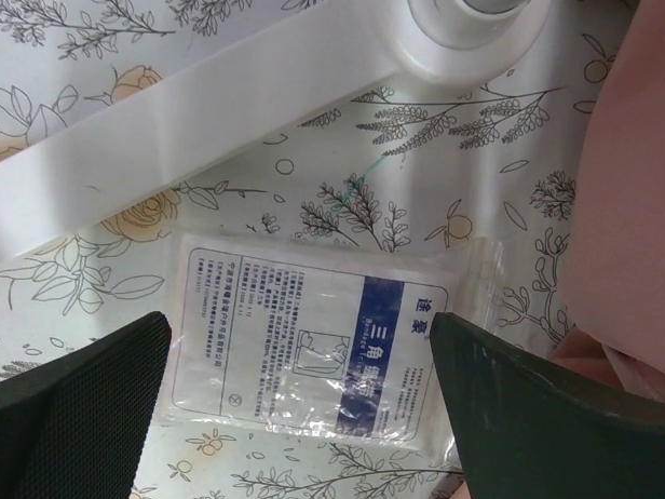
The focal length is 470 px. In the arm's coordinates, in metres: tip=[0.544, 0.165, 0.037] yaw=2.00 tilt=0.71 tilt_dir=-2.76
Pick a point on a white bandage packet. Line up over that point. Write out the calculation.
White bandage packet: pixel (315, 346)
Spot straight below the gripper: (299, 317)
Error right in the image ≈ 0.006 m
Error up in the image ≈ -0.011 m
Image right, in the arm's axes = (cos(yaw), sin(yaw)) = (cos(2.00), sin(2.00)) = (-0.416, 0.909)
Image up, in the arm's axes = (-sin(yaw), cos(yaw)) = (-0.909, -0.416)
Move = error right * image right + error up * image up = 0.006 * (-0.416, 0.909) + (-0.011) * (-0.909, -0.416) = (0.008, 0.010) m
Goal = tip + move = (0.544, 0.165) + (0.008, 0.010) = (0.552, 0.175) m
Distance to move = sqrt(0.008^2 + 0.010^2) = 0.013 m
Lined up before the move (within 0.02 m)? 0.013 < 0.02, so yes
